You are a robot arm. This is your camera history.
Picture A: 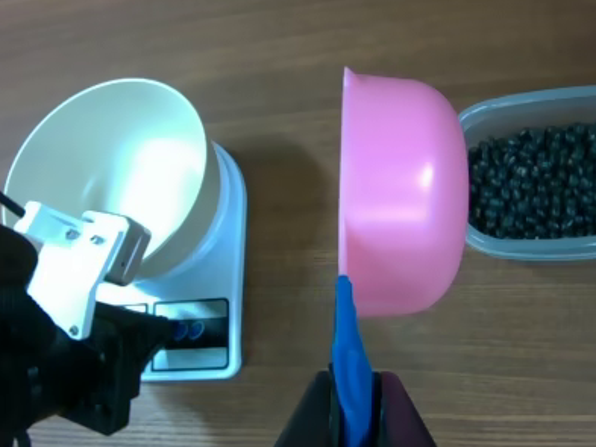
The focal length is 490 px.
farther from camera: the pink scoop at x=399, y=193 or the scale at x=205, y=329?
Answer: scale
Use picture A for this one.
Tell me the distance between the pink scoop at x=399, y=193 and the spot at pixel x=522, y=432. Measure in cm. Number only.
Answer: 29.9
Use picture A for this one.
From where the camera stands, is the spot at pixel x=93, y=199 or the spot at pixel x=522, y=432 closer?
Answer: spot at pixel x=522, y=432
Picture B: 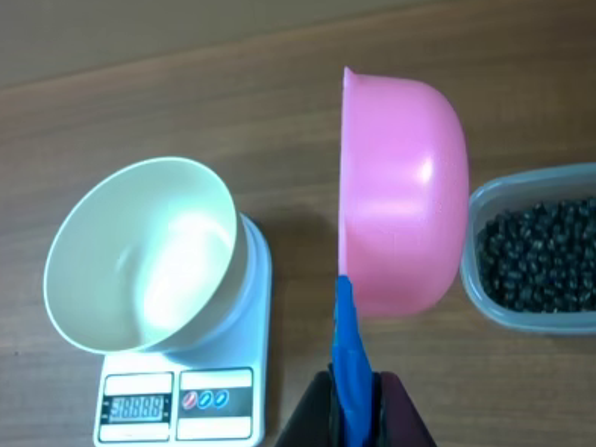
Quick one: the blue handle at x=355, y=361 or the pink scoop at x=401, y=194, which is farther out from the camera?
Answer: pink scoop
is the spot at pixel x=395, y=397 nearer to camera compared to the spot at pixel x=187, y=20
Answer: Yep.
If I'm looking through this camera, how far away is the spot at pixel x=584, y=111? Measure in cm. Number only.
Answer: 43.4
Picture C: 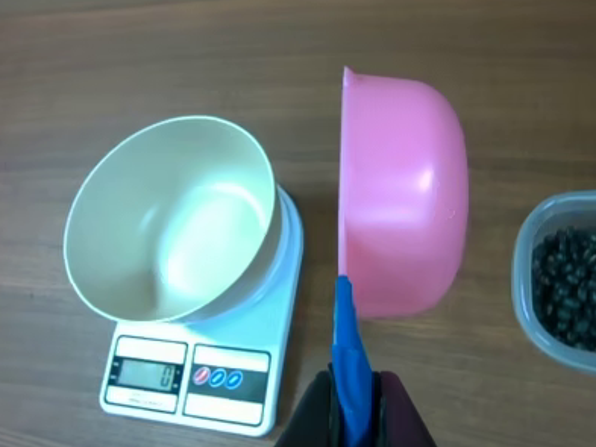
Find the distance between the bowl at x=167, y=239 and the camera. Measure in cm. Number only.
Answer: 44.2
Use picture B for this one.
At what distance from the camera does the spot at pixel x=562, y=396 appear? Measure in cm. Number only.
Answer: 34.5
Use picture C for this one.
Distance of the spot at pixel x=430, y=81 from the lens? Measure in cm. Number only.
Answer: 47.0
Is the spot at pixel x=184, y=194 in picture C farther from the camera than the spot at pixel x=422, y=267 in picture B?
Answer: Yep.
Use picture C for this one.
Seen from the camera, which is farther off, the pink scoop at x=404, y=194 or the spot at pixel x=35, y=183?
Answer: spot at pixel x=35, y=183
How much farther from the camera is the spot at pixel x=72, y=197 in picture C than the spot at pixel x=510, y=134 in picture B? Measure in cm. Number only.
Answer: 10.1
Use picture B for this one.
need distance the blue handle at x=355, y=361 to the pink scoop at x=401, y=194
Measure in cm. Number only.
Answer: 4.2
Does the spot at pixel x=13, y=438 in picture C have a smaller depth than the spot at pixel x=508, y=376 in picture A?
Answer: Nope.
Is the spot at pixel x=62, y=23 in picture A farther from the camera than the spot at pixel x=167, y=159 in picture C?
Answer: Yep.
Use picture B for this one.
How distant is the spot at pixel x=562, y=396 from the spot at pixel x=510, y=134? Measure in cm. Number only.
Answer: 24.0
